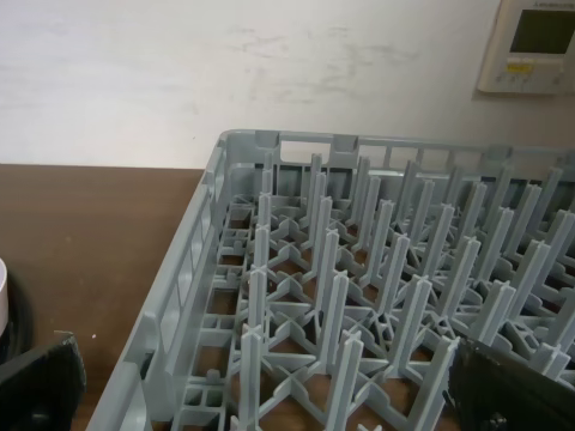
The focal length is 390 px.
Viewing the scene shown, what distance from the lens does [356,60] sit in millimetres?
557

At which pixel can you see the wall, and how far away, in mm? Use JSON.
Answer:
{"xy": [126, 72], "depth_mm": 539}

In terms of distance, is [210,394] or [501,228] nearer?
[210,394]

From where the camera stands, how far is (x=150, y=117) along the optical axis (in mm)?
573

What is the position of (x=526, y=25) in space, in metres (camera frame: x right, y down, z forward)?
(0.328, -0.261, 0.547)

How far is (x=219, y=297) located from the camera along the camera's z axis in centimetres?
34.8

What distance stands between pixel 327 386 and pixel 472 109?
19.82 inches

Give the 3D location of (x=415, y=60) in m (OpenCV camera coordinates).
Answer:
(0.181, -0.222, 0.563)

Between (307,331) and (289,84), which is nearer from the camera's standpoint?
(307,331)

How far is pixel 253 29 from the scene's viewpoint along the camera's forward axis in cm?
52.5

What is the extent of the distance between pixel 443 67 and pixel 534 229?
25.9 cm

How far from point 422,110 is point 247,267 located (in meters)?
0.393

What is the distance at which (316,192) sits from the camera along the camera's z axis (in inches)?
18.50

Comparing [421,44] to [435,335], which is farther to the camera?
[421,44]

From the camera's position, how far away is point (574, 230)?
17.63 inches

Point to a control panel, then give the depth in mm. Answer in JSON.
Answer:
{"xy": [556, 42], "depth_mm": 563}

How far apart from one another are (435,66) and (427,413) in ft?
1.611

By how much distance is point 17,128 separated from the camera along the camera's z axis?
0.566 metres

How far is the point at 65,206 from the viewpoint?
1.606ft
